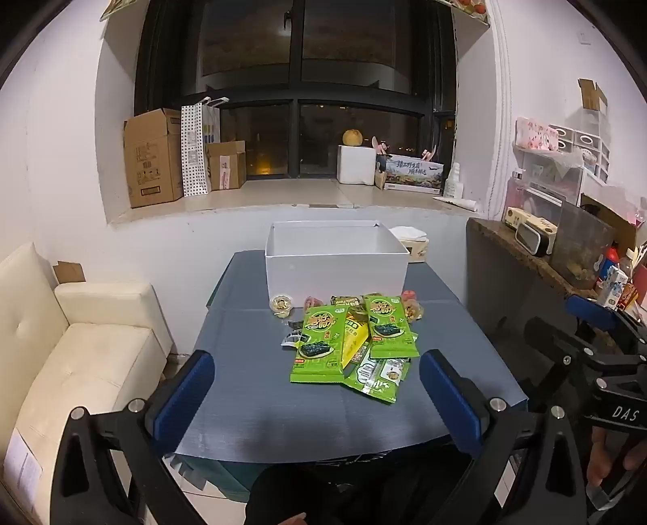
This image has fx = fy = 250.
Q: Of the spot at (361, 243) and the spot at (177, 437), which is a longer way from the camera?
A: The spot at (361, 243).
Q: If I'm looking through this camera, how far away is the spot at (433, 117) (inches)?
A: 40.7 inches.
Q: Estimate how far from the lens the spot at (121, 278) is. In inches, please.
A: 30.7 inches.
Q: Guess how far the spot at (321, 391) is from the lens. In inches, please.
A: 13.5 inches.
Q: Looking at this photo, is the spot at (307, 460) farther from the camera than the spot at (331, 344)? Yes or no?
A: No.
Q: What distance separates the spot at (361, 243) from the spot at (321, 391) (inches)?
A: 17.4 inches.
